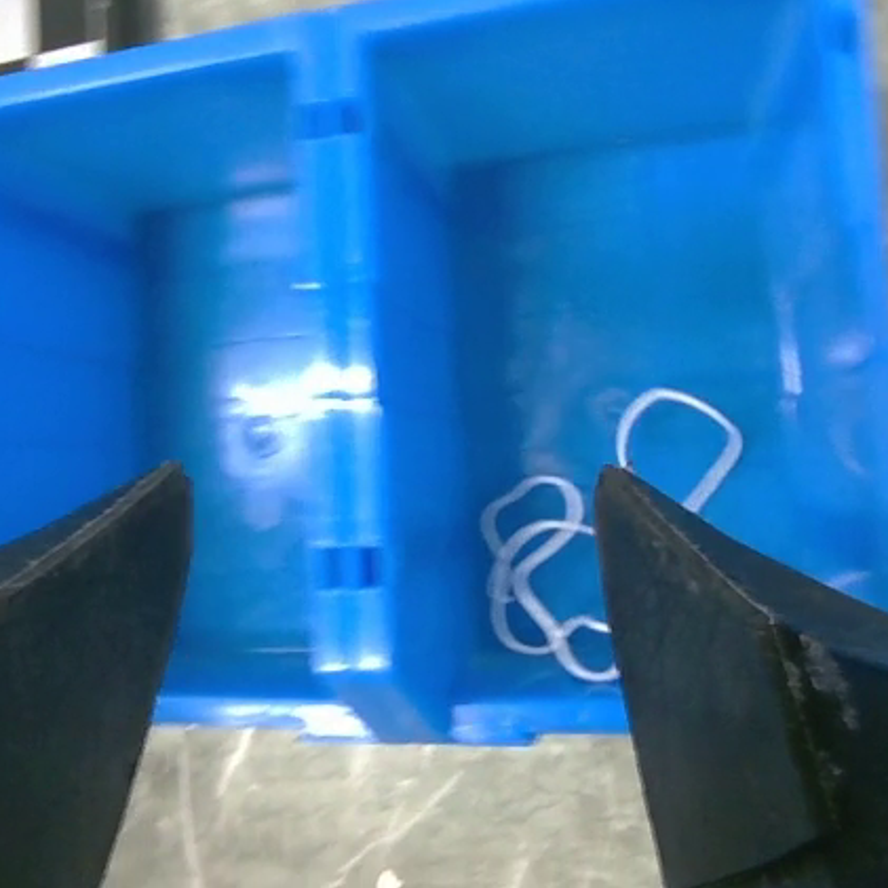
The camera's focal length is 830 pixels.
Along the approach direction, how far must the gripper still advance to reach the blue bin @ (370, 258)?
Roughly 10.4 cm.
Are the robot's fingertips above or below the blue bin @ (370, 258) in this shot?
Below.
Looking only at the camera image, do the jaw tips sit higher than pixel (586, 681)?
Yes.
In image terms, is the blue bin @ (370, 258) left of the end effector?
Yes
